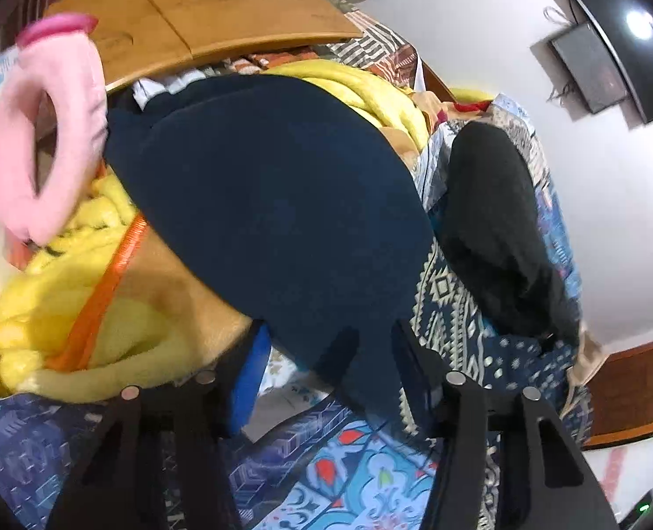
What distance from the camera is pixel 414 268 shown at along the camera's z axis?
17.6cm

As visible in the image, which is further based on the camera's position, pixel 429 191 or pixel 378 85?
pixel 429 191

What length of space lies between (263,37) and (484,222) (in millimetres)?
350

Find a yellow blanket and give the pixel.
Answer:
(67,317)

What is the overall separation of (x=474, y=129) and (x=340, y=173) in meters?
0.264

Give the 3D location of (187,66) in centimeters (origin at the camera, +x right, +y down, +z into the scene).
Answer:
(-16.2, -22.8, 21.8)

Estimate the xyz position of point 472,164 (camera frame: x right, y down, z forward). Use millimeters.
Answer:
(157, -107, 246)

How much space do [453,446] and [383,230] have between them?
0.124 meters

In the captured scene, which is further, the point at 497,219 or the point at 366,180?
the point at 497,219

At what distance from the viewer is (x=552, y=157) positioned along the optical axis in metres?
0.923

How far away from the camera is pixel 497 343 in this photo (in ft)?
0.821

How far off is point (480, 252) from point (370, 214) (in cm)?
14.4

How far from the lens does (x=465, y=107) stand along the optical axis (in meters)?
0.448

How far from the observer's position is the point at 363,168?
0.474 ft

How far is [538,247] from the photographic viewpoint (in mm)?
213

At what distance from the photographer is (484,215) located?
0.711 ft

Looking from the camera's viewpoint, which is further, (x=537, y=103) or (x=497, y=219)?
(x=537, y=103)

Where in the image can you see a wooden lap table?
(207, 23)

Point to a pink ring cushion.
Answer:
[45,137]

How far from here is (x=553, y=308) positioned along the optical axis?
226 mm

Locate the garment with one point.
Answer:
[278,203]
